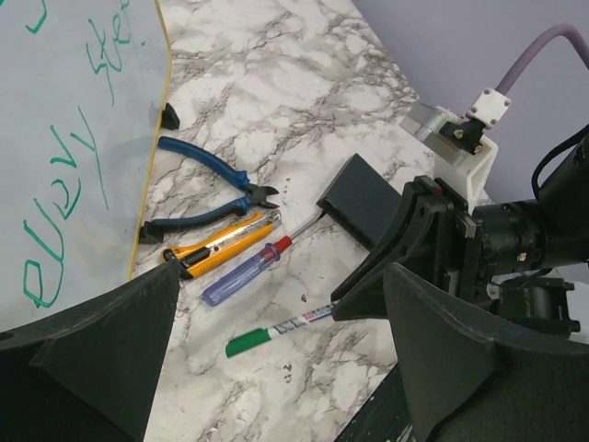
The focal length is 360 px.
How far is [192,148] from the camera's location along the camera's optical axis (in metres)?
0.408

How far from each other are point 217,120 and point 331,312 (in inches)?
11.43

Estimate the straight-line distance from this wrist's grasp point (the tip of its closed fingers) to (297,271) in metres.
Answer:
0.289

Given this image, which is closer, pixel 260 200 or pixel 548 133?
pixel 260 200

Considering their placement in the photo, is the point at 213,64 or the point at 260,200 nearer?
the point at 260,200

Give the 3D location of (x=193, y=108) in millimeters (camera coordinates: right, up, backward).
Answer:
(-129, 145, -446)

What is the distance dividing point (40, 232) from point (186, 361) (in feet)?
0.647

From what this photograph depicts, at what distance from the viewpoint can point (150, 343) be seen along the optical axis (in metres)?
0.119

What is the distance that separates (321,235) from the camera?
1.541 ft

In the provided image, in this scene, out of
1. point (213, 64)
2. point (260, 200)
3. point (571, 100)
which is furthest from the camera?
point (571, 100)

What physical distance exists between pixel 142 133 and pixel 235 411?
11.17 inches

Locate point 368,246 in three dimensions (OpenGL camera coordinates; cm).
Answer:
(9.5, -2.8, -48.6)

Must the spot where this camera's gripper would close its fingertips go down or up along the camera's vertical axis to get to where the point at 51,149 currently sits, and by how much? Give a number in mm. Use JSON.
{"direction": "up", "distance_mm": 63}

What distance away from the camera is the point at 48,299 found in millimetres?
210

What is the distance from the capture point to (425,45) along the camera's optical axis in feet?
2.199

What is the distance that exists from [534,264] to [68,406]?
29.7 centimetres

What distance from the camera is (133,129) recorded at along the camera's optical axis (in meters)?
0.324

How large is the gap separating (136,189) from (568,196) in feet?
1.142

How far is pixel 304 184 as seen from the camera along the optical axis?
48.5cm

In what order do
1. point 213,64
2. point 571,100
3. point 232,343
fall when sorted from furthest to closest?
point 571,100 > point 213,64 > point 232,343

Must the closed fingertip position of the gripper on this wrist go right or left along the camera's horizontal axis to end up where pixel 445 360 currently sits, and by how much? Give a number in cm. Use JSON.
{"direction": "right", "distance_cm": 4.3}

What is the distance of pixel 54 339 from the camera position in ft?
0.239

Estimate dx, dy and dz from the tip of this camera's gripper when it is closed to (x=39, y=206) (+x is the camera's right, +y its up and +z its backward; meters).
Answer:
(-0.137, 0.029, -0.049)

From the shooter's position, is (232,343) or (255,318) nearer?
(232,343)

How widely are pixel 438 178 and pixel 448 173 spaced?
0.016 meters

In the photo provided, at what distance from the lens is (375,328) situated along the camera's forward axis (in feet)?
1.511

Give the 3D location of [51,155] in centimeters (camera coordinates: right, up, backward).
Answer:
(-14.3, 4.1, -20.7)
